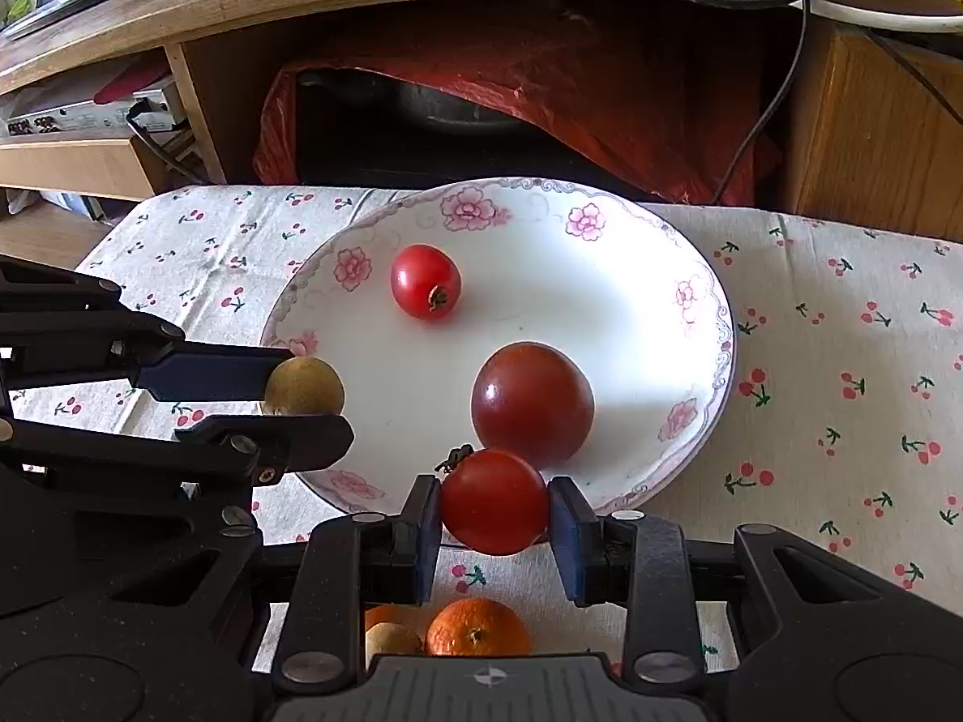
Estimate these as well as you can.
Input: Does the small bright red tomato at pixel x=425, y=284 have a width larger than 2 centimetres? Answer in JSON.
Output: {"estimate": true}
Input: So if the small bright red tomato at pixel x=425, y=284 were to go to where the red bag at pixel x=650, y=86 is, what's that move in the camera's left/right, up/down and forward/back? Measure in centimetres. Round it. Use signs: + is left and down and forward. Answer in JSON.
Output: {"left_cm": -13, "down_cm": -15, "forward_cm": 13}
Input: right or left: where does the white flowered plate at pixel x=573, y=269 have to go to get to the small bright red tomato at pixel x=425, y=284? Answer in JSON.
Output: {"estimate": "left"}
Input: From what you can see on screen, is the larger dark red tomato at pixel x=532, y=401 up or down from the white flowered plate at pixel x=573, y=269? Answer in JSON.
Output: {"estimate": "down"}
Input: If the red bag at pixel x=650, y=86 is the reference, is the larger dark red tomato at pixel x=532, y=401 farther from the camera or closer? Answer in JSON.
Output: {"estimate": "closer"}
